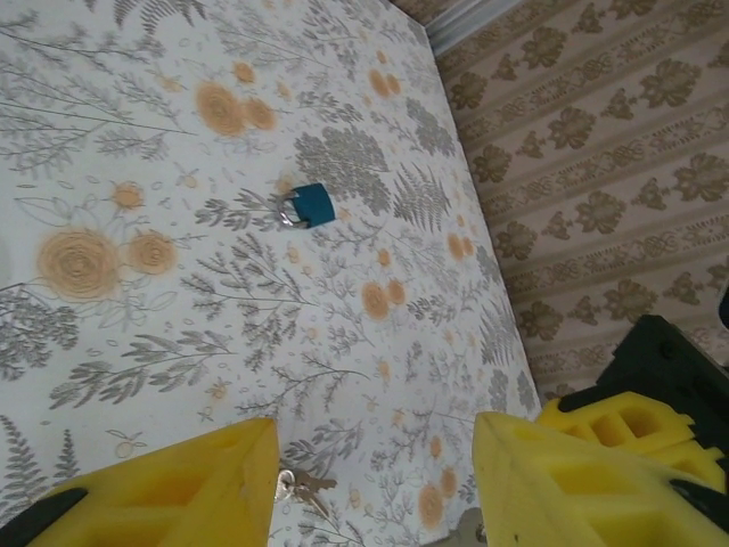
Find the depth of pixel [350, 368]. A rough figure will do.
39 cm, roughly.
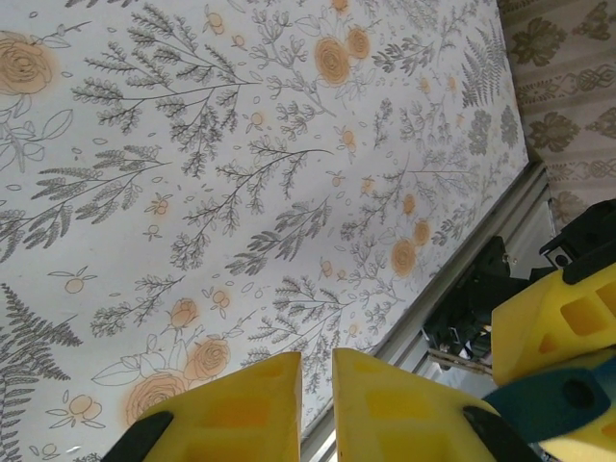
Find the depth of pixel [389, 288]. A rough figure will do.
38 cm, roughly.
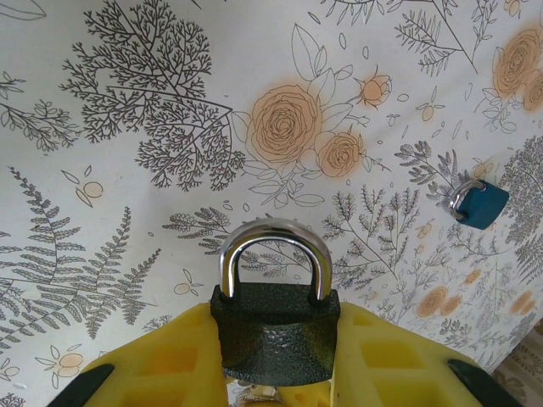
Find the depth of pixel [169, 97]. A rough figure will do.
13 cm, roughly.
